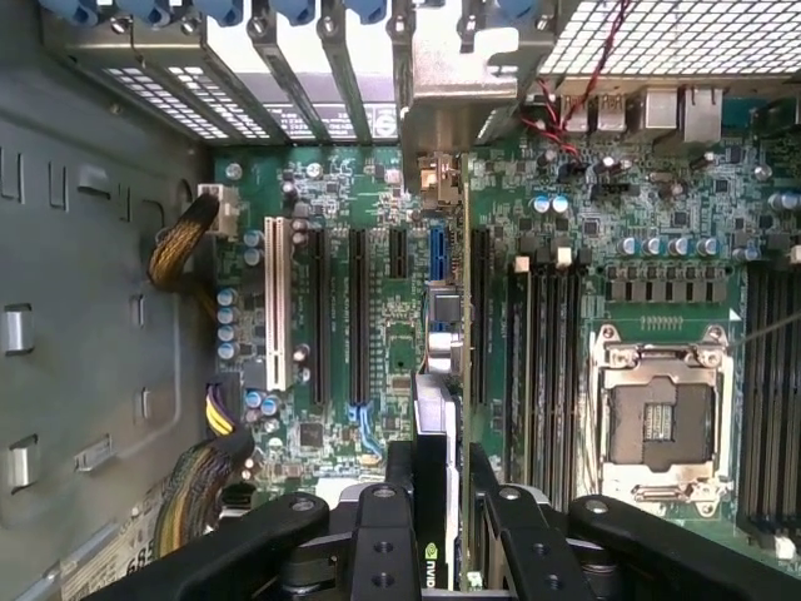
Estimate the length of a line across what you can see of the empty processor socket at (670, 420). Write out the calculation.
Physical size: about 6.7 cm
Opposite edges: (601, 420), (730, 420)
Size in pixels = 730 - 601 = 129 px
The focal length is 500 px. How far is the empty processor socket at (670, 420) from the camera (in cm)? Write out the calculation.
Distance = focal length * physical size / size in pixels = 500 * 6.7 / 129 = 26.0 cm
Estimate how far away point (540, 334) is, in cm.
25.2
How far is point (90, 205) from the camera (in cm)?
16.8
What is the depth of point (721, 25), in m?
0.165
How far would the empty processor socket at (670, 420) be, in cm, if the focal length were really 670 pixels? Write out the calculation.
Distance = focal length * physical size / size in pixels = 670 * 6.7 / 129 = 34.8 cm
